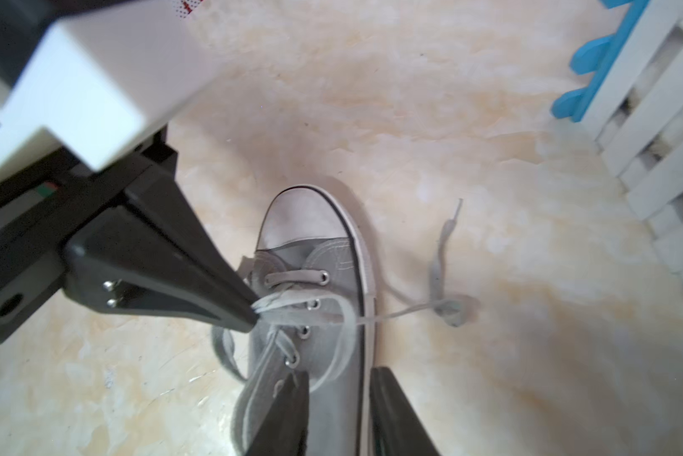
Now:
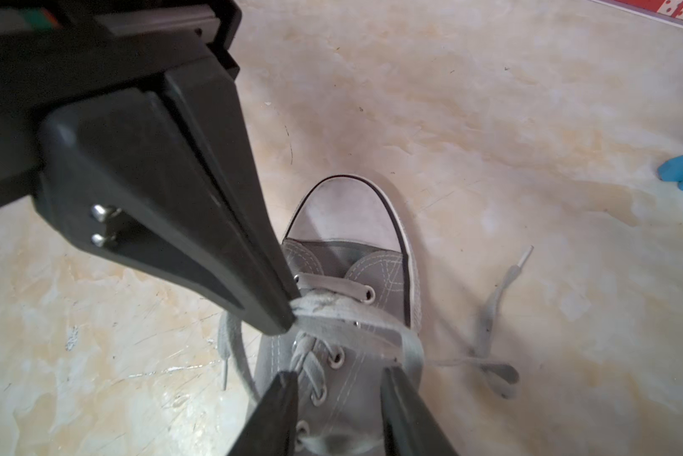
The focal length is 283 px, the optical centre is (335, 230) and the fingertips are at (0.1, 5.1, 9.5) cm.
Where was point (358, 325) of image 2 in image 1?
[306, 306]
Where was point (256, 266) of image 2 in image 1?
[218, 289]
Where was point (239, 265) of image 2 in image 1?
[206, 291]
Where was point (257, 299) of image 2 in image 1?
[227, 310]
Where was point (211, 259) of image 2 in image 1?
[187, 293]
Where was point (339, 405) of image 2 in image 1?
[312, 364]
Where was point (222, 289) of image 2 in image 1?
[202, 310]
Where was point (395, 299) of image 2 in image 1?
[347, 275]
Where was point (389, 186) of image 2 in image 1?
[338, 184]
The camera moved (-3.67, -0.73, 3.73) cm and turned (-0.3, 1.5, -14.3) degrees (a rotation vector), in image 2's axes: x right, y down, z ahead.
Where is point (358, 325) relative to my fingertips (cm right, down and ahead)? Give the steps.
Same point in image 1: (306, 306)
Lens distortion: small
Without the rotation = (306, 306) rotated by (0.3, -1.5, 14.3) degrees = (281, 294)
Shift in x = 281 - 358 = -77 px
Pixels from centre = 281 - 335 = -54 px
Depth = (focal length * move right - pixels from centre * move ahead) / shift = (283 * (-3.67) - (-54) * 3.73) / (-77) = (-1038.61 - (-201.42)) / (-77) = -837.19 / (-77) = 10.9 cm
Right of the camera ≈ 0.9 cm
Down from the camera ≈ 3.4 cm
Offset = (right, down, depth) - fingertips = (0.9, 3.4, 10.9) - (0.1, 5.1, 9.5) = (0.8, -1.7, 1.4) cm
If I closed now, would that point be between the fingertips? no
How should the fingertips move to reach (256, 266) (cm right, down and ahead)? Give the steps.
Same point in image 1: (218, 289)
Lens distortion: small
Without the rotation = (218, 289) rotated by (0.3, -1.5, 14.3) degrees = (198, 256)
Shift in x = 198 - 256 = -58 px
Pixels from centre = 198 - 335 = -137 px
Depth = (focal length * move right - pixels from centre * move ahead) / shift = (283 * (-3.67) - (-137) * 3.73) / (-58) = (-1038.61 - (-511.01)) / (-58) = -527.6 / (-58) = 9.1 cm
Right of the camera = (x - centre x) * depth / focal length = (256 - 335) * 9.1 / 283 = -2.5 cm
Down from the camera = (y - centre y) * depth / focal length = (266 - 230) * 9.1 / 283 = 1.2 cm
Offset = (right, down, depth) - fingertips = (-2.5, 1.2, 9.1) - (0.1, 5.1, 9.5) = (-2.6, -3.9, -0.4) cm
If I closed now, would that point be between the fingertips? no
